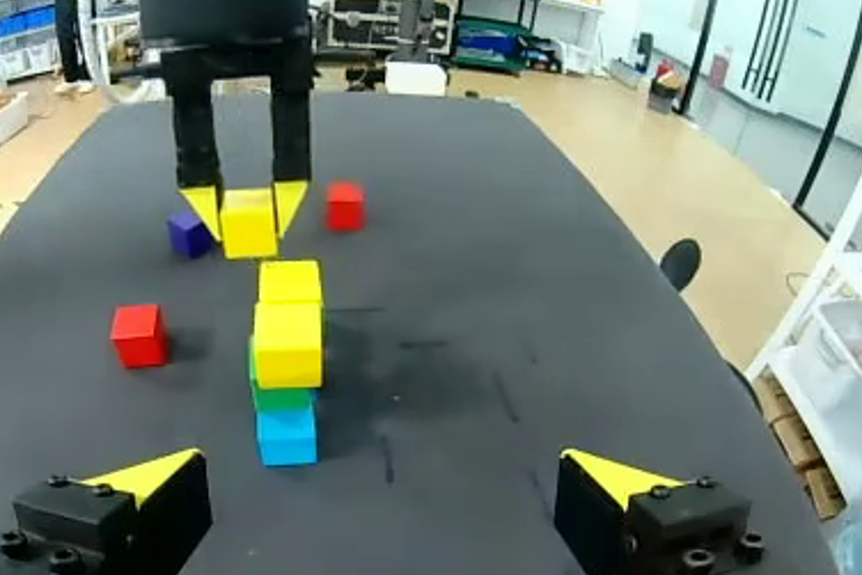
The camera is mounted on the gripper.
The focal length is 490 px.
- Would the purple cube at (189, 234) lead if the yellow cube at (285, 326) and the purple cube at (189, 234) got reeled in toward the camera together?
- No
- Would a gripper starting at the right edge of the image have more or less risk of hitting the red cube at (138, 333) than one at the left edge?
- Less
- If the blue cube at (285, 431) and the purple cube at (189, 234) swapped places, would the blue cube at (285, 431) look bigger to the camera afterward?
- No
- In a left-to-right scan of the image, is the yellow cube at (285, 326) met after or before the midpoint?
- Before
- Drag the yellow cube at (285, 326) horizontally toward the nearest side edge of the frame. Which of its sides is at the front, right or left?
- Left
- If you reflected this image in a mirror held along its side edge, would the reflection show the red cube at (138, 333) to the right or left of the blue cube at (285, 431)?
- Right
